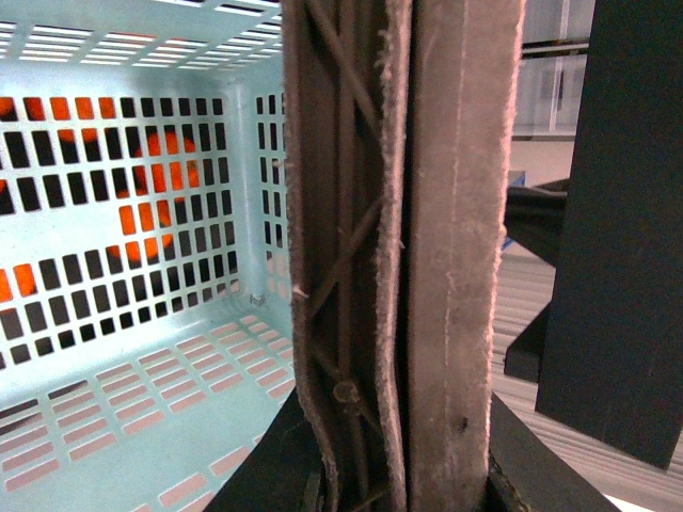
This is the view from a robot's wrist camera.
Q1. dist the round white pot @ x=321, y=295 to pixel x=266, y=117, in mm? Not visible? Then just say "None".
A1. None

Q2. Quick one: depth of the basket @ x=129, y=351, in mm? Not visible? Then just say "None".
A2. 341 mm

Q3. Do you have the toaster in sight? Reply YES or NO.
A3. NO

